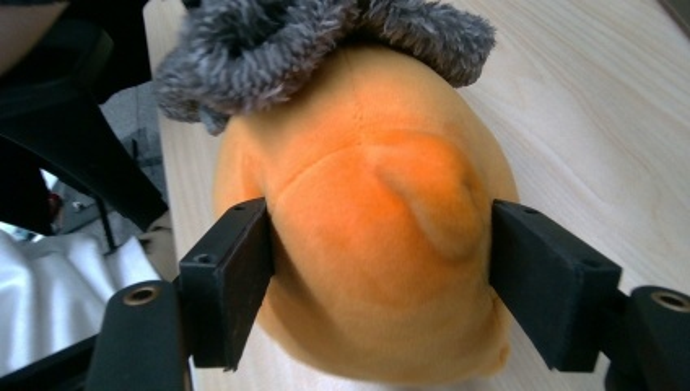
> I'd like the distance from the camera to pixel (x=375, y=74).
~101mm
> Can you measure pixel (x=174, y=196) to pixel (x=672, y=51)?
~331mm
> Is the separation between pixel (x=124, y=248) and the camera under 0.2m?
No
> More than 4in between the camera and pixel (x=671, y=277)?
Yes
